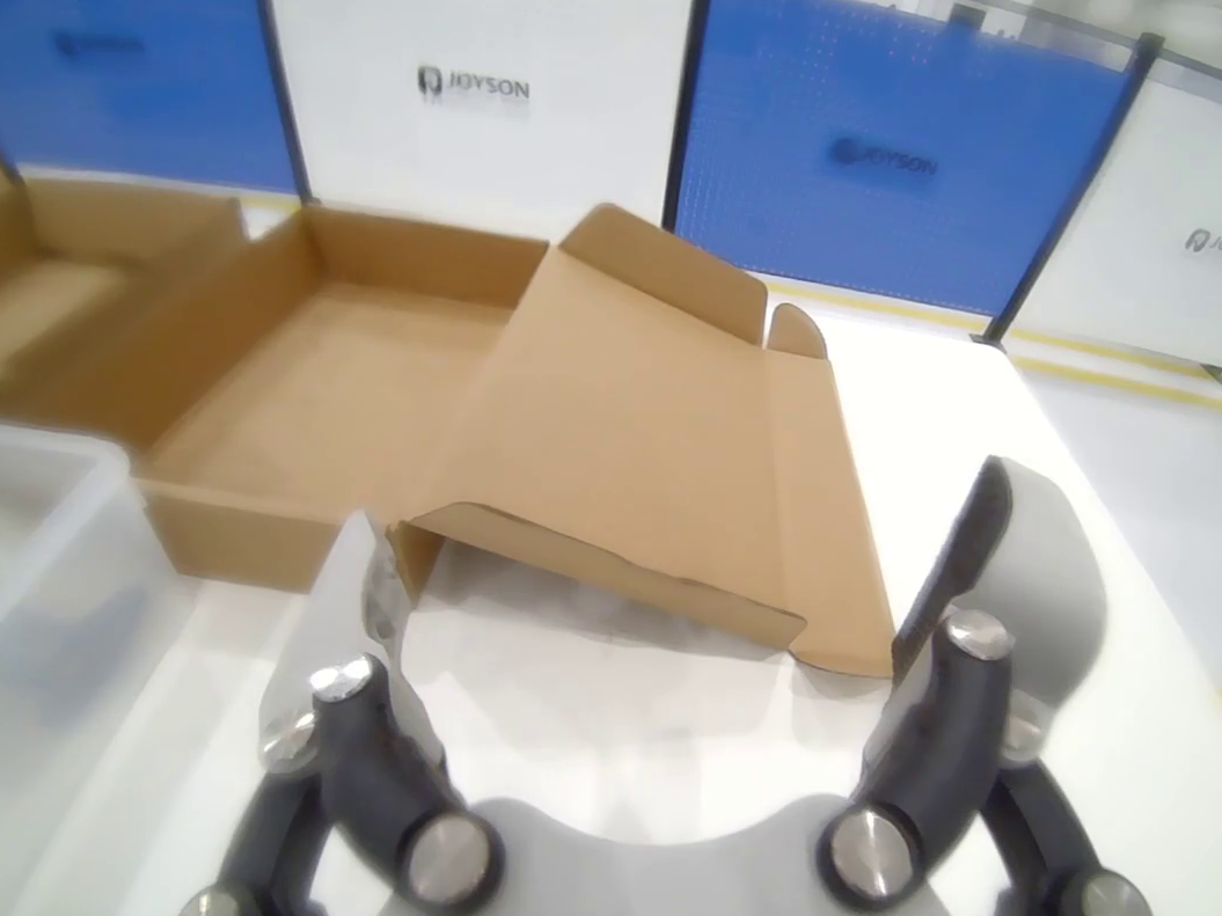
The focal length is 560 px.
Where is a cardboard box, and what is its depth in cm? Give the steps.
Location: (588, 408)
Edges: (102, 346), (851, 457)
Size in the image = sqrt((851 - 102)^2 + (457 - 346)^2) = 757 px
Actual size ≈ 48.8 cm
Depth = focal length * actual size / size in the image = 560 * 48.8 / 757 = 36.1 cm
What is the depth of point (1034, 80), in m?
1.845
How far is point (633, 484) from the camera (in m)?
0.321
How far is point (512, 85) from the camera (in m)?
1.938
